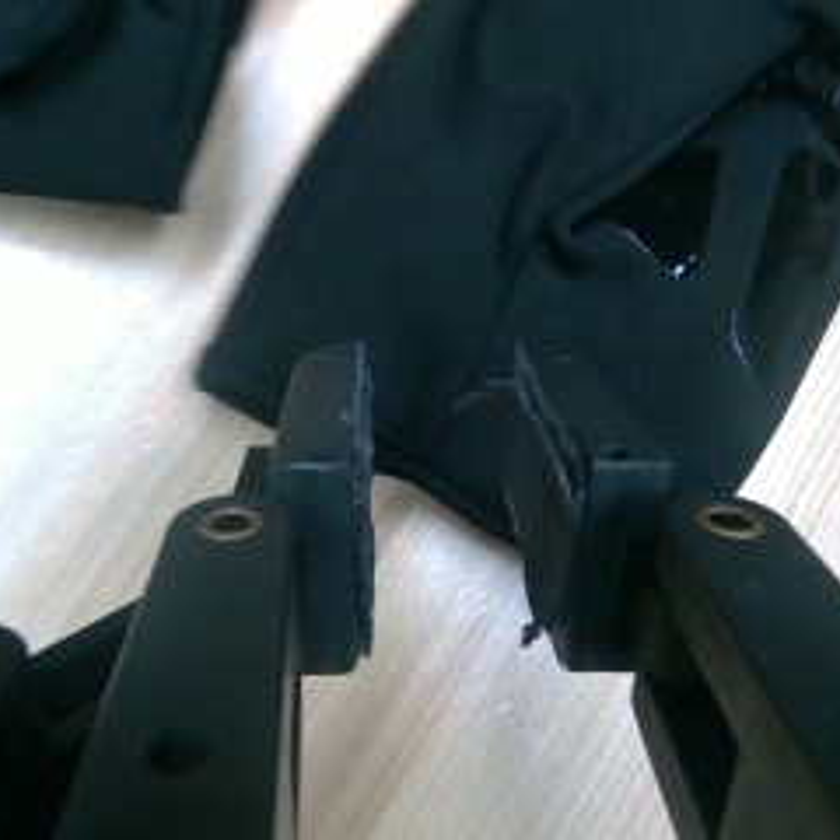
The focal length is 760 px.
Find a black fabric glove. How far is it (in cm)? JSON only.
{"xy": [593, 183], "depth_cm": 13.6}
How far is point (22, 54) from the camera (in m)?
0.124
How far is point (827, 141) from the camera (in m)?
0.150
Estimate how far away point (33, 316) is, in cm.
13.2
